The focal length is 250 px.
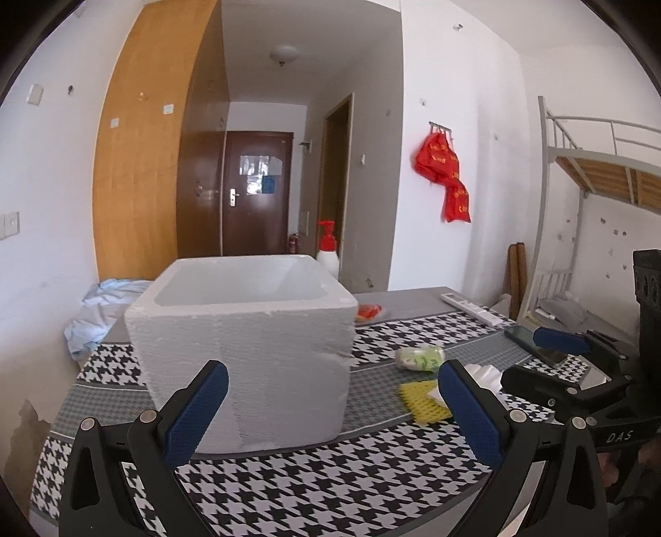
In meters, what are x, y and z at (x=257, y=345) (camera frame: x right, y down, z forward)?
(-0.053, 0.042, 0.173)

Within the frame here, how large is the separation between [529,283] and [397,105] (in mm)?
1399

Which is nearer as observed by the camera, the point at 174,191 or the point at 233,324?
the point at 233,324

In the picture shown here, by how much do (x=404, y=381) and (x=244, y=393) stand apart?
0.245 m

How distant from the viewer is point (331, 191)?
2787 mm

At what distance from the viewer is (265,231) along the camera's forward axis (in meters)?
3.799

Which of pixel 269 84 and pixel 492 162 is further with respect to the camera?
pixel 269 84

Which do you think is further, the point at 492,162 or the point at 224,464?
the point at 492,162

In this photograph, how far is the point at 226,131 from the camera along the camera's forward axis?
3065 millimetres

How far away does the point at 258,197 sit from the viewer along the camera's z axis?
359.5cm

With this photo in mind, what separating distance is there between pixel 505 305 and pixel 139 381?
98.43 inches

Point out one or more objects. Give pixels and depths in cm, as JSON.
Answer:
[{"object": "pump bottle", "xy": [327, 248], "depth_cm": 44.2}, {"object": "white foam box", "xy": [247, 343], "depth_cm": 17.0}]

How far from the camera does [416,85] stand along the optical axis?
120.9cm

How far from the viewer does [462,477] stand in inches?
7.16

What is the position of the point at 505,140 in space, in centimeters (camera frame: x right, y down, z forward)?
(152.8, -130.3, 157.8)

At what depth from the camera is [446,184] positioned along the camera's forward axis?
1460 mm

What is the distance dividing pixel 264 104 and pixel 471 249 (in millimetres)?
3582

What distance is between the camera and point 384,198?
1.584m
